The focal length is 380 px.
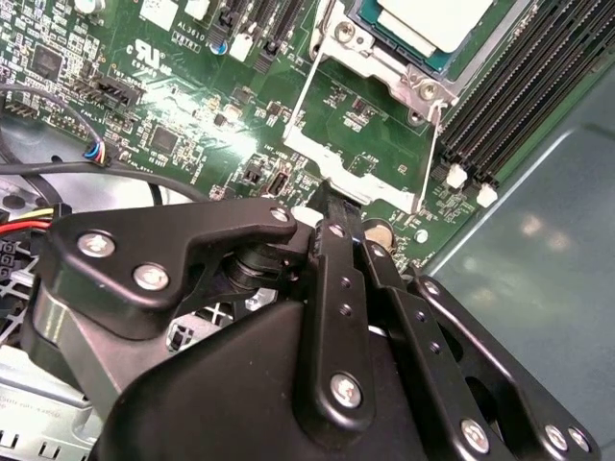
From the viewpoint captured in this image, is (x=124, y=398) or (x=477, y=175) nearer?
(x=124, y=398)

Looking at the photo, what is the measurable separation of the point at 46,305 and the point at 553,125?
8.53 inches

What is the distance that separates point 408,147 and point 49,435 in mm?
220

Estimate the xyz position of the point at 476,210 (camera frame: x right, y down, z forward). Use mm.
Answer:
(95, -10, 211)

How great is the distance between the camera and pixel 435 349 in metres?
0.086

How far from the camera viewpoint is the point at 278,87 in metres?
0.176

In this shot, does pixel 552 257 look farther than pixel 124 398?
Yes

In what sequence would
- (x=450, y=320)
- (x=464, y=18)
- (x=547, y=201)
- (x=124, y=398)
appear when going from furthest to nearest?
(x=547, y=201), (x=464, y=18), (x=450, y=320), (x=124, y=398)

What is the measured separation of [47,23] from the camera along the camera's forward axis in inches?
6.33

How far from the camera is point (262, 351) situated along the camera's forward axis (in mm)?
71

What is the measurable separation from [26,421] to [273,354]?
0.166 m

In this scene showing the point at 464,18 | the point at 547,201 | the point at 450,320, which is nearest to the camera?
the point at 450,320

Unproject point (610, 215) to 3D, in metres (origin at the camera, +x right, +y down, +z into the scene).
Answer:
(0.118, -0.005, 0.145)

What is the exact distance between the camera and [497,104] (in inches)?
6.99

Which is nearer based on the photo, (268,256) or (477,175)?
(268,256)

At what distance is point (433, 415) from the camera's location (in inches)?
2.68

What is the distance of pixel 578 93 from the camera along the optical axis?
0.587 feet

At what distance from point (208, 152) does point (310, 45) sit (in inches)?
2.80

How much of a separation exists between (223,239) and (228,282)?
0.063 ft

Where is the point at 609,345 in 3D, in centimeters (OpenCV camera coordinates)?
(10.9, 4.2, 13.5)

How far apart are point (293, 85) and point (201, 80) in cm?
4.2

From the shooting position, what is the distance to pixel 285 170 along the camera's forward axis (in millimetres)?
189

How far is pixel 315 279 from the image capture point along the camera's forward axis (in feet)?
0.309
